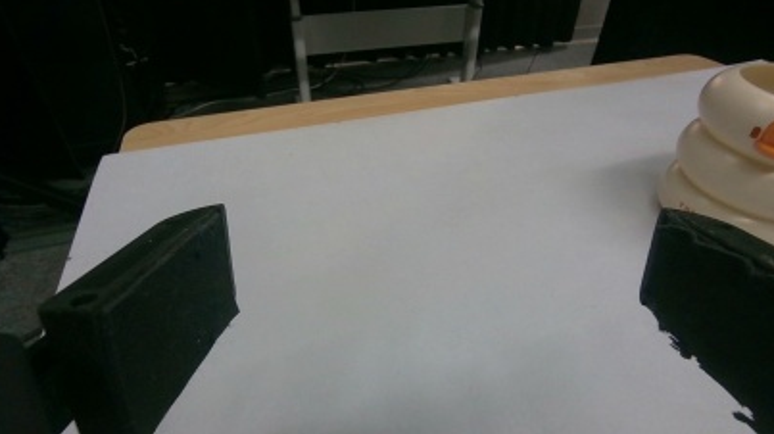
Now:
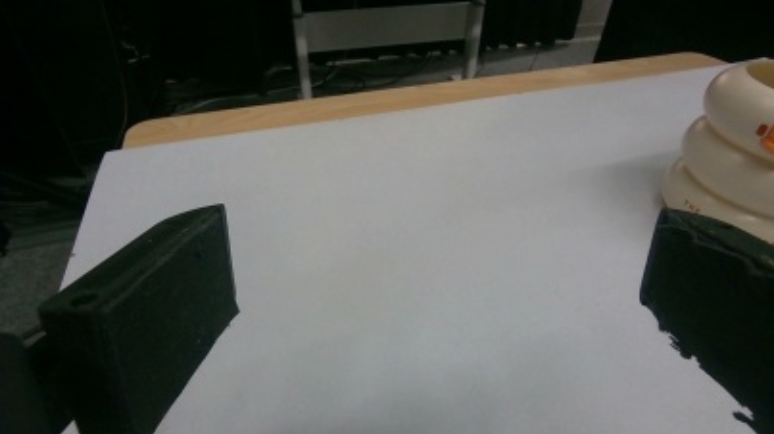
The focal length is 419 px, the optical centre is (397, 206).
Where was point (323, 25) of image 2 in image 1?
[322, 28]
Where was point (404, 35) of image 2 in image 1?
[402, 37]
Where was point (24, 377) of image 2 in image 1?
on the gripper
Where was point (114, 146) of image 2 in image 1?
[112, 150]
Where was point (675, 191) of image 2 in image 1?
[670, 193]
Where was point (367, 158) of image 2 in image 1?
[365, 161]
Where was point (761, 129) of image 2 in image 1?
[755, 131]
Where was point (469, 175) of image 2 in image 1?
[466, 178]
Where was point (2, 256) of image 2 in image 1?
[0, 259]
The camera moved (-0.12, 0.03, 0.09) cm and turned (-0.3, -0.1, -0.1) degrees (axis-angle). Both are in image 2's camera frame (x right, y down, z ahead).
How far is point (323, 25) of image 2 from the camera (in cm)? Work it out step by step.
Same point in image 1: (322, 28)
Lens distortion: small
Without the rotation = (322, 28) rotated by (0.3, 0.1, 0.1) degrees = (323, 25)
Shift in x = 323 - 323 = 0 px, too small to triangulate
Depth by eye ≈ 162.4 cm
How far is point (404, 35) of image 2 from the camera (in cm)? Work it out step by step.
Same point in image 1: (402, 37)
Lens distortion: small
Without the rotation = (402, 37) rotated by (0.3, 0.1, 0.1) degrees = (403, 34)
Shift in x = 403 - 404 = -1 px, too small to triangulate
Depth by eye ≈ 172.3 cm
